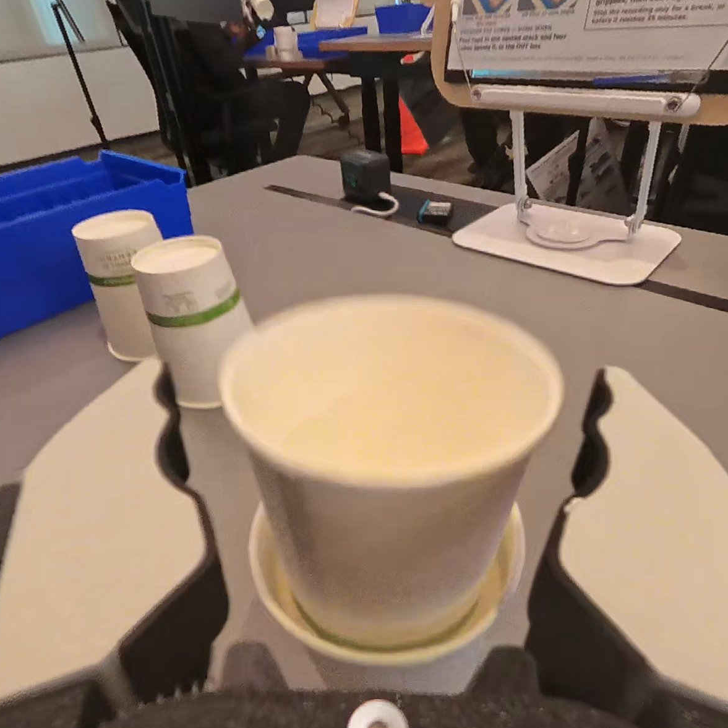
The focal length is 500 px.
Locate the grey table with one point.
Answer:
[719,440]

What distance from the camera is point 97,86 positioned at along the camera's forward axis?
4.753m

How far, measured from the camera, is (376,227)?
675mm

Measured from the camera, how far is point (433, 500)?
10.0 cm

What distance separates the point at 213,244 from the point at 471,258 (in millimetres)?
310

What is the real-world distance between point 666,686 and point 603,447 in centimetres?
4.4

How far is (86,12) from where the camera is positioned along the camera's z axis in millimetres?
4569

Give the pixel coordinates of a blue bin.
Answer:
(33,245)

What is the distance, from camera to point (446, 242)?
0.617m

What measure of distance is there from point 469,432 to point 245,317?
0.289 meters

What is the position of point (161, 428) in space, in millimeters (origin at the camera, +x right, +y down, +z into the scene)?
(-38, 13, 96)

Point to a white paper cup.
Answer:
(393, 472)

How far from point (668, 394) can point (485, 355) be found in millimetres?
296

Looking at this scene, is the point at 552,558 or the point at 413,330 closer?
the point at 552,558

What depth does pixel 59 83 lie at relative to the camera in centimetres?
455.4

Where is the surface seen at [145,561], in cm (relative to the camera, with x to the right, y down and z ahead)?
(-3.1, 2.8, 7.0)

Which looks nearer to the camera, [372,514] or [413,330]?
[372,514]

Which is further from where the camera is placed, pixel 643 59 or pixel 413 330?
pixel 643 59

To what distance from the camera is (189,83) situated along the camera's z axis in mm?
2328

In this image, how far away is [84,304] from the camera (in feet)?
1.849

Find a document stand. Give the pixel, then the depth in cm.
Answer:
[573,239], 57.1 cm
